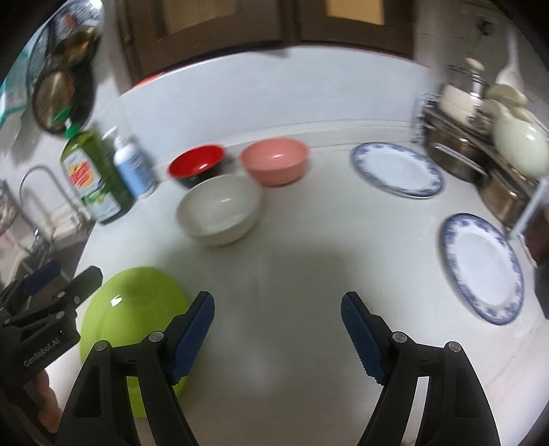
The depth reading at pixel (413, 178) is 36.5 cm.
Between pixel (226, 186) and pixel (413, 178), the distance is 37.2 cm.
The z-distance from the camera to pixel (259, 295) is 24.7 cm.
